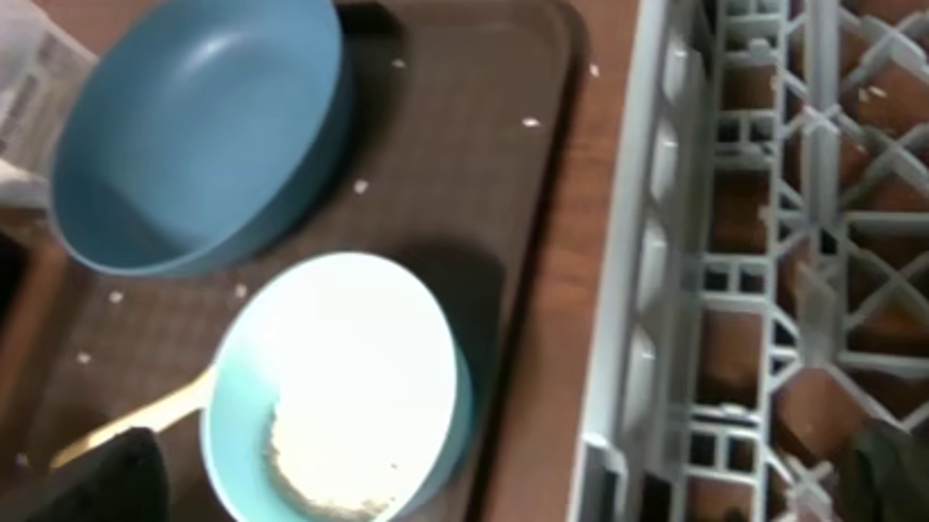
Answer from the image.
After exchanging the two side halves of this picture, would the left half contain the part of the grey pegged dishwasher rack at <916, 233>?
Yes.
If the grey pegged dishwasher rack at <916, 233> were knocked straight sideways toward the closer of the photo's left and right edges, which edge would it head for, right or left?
Right.
